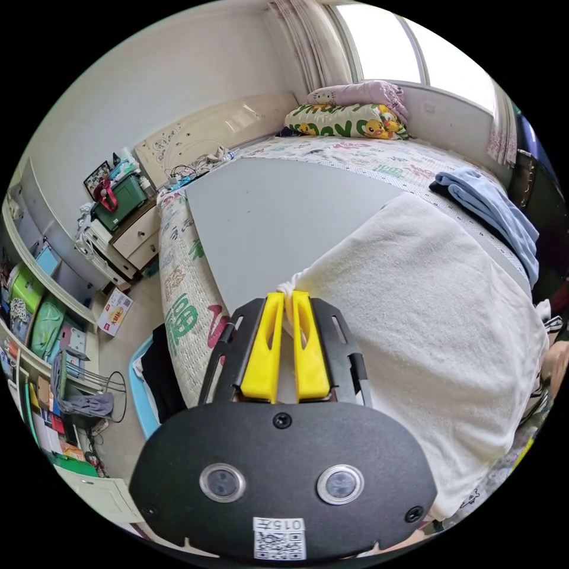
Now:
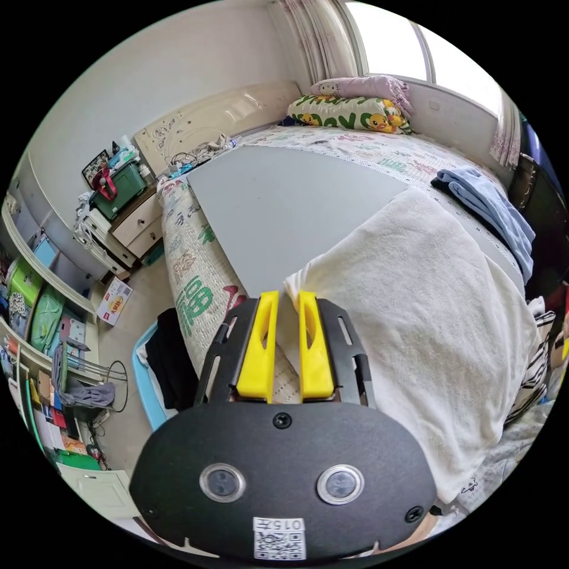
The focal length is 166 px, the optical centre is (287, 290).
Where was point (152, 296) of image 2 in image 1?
[151, 308]
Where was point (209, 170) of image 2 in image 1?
[205, 184]
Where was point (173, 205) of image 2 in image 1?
[169, 219]
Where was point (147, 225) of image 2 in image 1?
[147, 237]
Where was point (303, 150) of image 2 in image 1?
[298, 160]
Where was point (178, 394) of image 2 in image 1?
[171, 409]
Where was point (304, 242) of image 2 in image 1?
[291, 258]
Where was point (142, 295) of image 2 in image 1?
[142, 307]
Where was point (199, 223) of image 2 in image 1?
[191, 238]
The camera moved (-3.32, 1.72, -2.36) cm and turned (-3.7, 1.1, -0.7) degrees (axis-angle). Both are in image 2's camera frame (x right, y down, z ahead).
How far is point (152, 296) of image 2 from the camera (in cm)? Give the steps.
Match in image 1: (151, 308)
Lens distortion: too large to triangulate
Depth ≈ 131.3 cm
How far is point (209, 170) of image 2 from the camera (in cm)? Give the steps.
Match in image 1: (205, 184)
Lens distortion: too large to triangulate
Depth ≈ 89.2 cm
